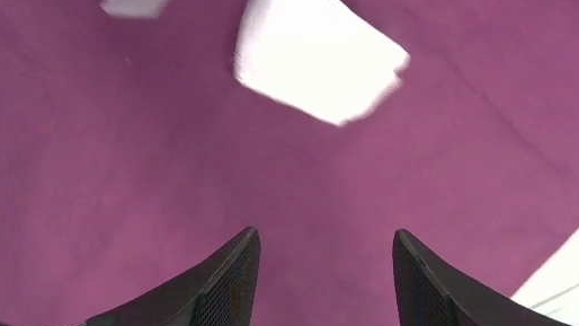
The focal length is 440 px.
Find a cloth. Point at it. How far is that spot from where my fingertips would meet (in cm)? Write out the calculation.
Where the fingertips would meet: at (325, 242), depth ≈ 14.9 cm
Cloth: at (306, 53), depth ≈ 20.5 cm
Forward = object depth - fingertip depth = 20.5 - 14.9 = 5.6 cm
Right of the fingertips ≈ -0.9 cm
Down from the fingertips ≈ -8.0 cm
Straight-line distance = √(forward² + right² + down²) = √(5.6² + (-0.9)² + (-8.0)²) = 9.8 cm
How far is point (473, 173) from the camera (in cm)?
29.5
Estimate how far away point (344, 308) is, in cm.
31.5
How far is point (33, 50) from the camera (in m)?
0.185
